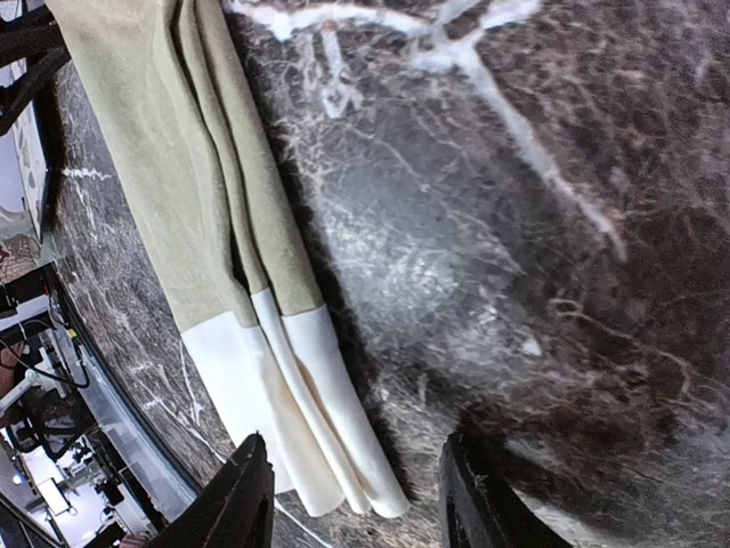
How far is the cloth at pixel (157, 65) from me, looking through this camera?
(1) 22 mm
(2) 59 mm
(3) 36 mm
(4) 96 mm

4

Up or down in my own frame, to aim at the cloth at pixel (157, 65)?
(1) down
(2) up

2

What side-to-side motion aligns the claw with the cloth at pixel (157, 65)?
(1) 60 mm right
(2) 60 mm left

2

